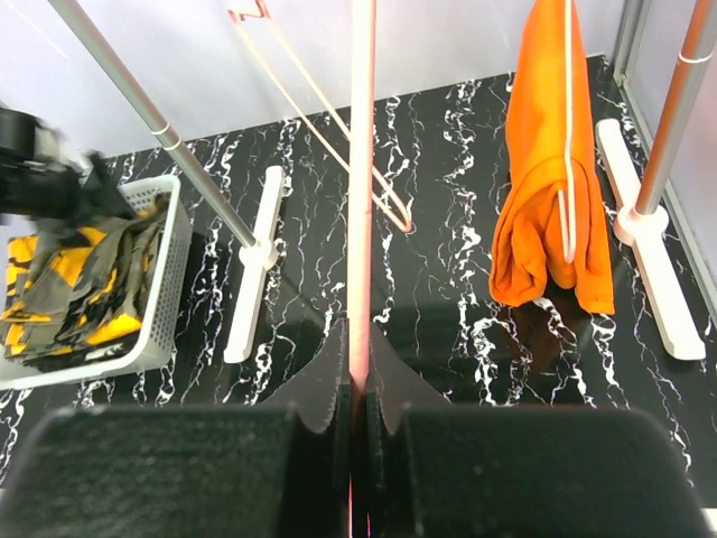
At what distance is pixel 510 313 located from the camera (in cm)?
56.4

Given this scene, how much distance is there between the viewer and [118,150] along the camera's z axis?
3.313 ft

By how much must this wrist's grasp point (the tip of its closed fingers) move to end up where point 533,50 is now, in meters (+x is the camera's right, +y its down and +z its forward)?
(0.176, -0.246, 0.293)

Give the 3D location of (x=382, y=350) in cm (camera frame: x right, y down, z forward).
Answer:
(0.5, 1.9, 11.1)

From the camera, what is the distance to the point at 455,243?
0.641 meters

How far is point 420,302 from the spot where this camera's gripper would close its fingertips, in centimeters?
46.7

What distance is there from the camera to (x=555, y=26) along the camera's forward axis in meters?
0.430

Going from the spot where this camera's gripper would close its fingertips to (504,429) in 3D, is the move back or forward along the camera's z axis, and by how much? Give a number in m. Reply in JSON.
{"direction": "back", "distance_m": 0.117}

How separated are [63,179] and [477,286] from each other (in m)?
0.566

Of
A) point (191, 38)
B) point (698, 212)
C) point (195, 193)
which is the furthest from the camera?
point (195, 193)

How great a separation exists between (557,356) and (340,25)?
2.037ft

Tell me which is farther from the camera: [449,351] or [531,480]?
[449,351]

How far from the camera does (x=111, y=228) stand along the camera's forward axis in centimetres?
66.8

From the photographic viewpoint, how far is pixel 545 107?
0.391 m

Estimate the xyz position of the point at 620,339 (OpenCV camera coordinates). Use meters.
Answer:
(0.302, 0.077, 0.511)

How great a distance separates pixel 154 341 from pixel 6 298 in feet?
0.938

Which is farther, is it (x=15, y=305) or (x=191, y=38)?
(x=191, y=38)

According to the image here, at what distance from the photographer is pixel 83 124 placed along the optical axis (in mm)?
945

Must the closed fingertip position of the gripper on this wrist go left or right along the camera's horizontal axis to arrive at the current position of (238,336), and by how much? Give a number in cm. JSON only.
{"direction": "left", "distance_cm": 17.9}

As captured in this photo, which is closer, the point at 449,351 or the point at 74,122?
the point at 449,351

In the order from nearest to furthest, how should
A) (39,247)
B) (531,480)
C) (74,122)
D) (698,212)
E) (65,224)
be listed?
(531,480) < (698,212) < (65,224) < (39,247) < (74,122)

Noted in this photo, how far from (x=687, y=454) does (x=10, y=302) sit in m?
0.910

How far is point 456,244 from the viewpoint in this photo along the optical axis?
0.640 metres

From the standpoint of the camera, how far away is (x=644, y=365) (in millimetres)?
489

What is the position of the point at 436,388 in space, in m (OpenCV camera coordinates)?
(0.091, 0.142, 0.542)

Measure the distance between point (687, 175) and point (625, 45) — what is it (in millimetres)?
287

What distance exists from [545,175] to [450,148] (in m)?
0.397
